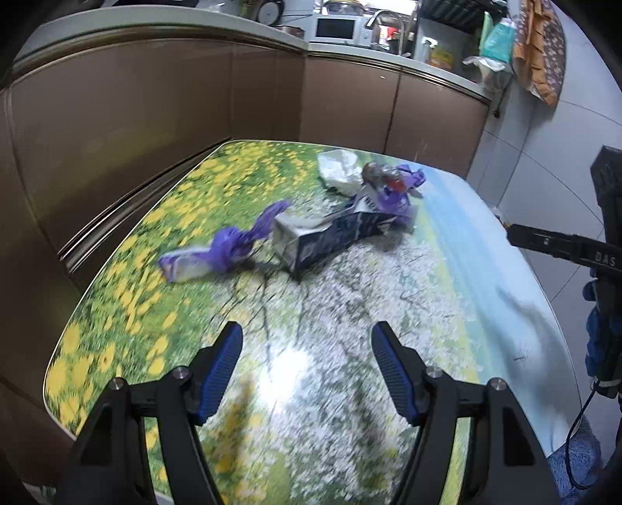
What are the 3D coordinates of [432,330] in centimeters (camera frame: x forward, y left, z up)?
(18.1, -10.7, -5.9)

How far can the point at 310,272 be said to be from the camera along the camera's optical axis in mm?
219

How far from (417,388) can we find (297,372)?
0.100 m

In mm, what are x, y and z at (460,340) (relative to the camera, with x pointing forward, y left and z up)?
(174, -136, -70)

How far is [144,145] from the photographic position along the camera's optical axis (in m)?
0.342

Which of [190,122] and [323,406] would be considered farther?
[190,122]

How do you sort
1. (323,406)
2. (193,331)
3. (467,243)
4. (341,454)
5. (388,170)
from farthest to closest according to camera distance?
(467,243), (388,170), (193,331), (323,406), (341,454)

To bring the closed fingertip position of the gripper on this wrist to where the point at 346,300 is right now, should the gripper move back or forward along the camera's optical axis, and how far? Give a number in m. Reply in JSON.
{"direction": "forward", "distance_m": 0.069}

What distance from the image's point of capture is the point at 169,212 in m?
0.275

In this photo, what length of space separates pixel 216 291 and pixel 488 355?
0.835ft

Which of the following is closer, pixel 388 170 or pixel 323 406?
pixel 323 406

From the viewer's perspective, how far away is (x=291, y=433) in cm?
12.0

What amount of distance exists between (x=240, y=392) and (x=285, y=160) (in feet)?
1.270

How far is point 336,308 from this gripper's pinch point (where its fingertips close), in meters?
0.066

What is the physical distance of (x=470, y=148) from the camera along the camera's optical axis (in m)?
0.870

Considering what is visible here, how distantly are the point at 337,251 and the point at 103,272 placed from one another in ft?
0.857

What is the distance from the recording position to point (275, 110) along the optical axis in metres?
0.804

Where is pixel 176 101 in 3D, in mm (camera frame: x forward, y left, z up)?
(365, 280, 339)

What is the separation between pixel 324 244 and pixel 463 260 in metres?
0.185

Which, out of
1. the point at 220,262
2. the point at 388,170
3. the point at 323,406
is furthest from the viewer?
the point at 388,170

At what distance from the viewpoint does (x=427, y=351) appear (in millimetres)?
166

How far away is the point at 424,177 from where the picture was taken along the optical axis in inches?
13.70

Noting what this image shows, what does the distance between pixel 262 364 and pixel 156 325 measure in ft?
0.309

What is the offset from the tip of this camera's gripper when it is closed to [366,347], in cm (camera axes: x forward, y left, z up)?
(3.7, -4.4, -3.0)

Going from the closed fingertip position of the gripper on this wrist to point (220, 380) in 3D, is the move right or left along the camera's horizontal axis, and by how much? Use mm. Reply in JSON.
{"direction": "left", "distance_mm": 34}

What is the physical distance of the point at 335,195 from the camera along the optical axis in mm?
327

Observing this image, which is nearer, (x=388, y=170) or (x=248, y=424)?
(x=248, y=424)
